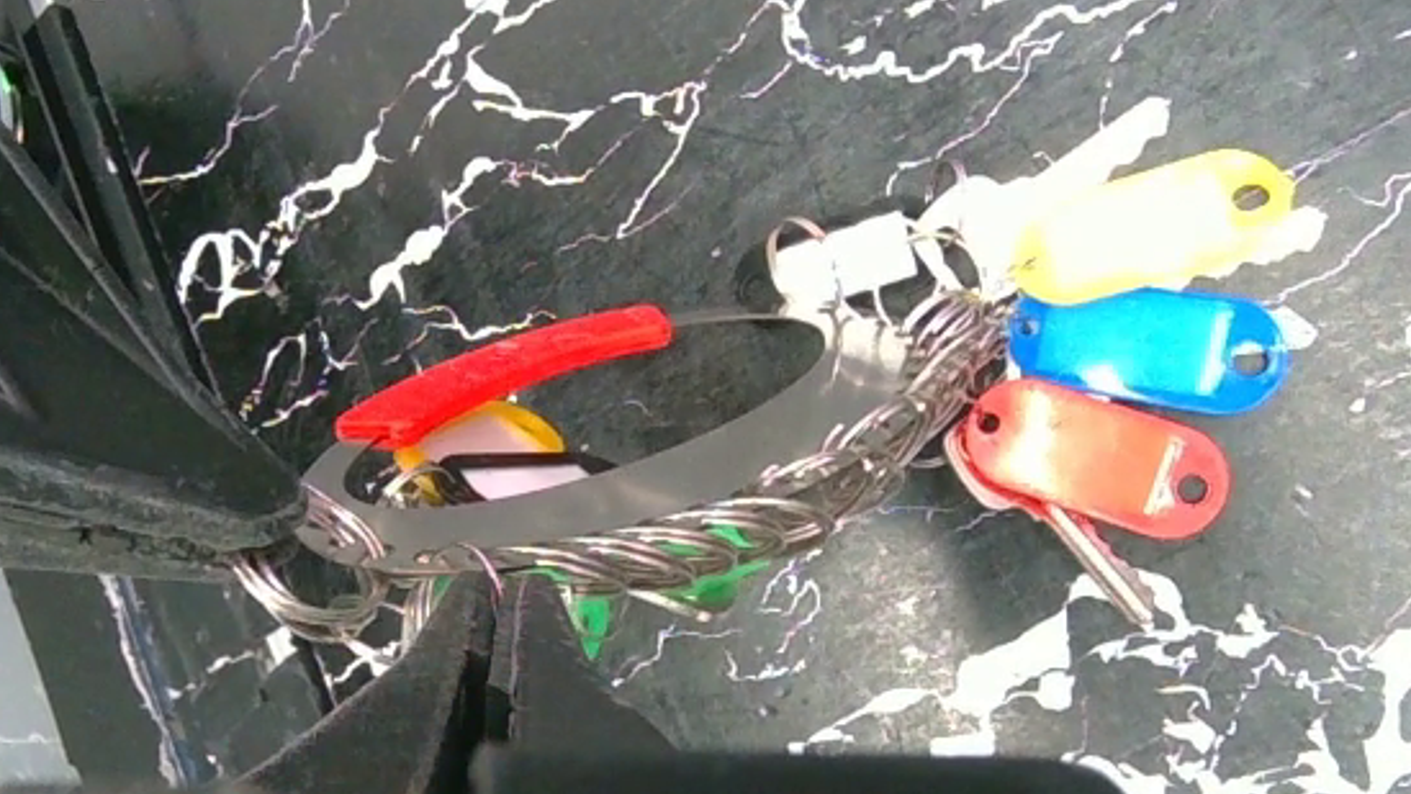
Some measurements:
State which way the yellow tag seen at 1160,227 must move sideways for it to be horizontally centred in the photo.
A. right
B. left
B
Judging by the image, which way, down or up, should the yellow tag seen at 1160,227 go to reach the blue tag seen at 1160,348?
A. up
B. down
B
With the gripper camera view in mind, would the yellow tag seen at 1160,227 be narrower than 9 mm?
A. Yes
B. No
B
